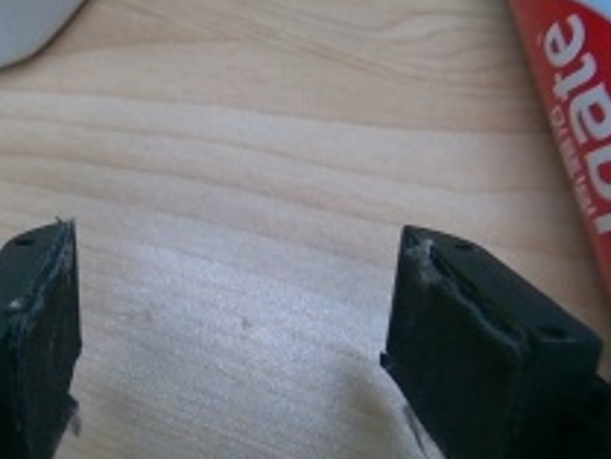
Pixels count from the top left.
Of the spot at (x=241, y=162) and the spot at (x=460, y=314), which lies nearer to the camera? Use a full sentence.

Measured from the camera, the closer of the spot at (x=241, y=162) and the spot at (x=460, y=314) is the spot at (x=460, y=314).

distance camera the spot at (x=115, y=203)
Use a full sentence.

In camera coordinates, the spot at (x=115, y=203) has a depth of 5.2 inches.

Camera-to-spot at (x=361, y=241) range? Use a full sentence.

The photo places the spot at (x=361, y=241) at a depth of 5.3 inches.

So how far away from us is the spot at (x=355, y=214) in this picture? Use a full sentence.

The scene depth at the spot at (x=355, y=214) is 5.4 inches.

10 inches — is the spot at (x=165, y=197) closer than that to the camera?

yes

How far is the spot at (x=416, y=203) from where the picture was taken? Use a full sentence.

From the look of it, the spot at (x=416, y=203) is 5.6 inches from the camera.

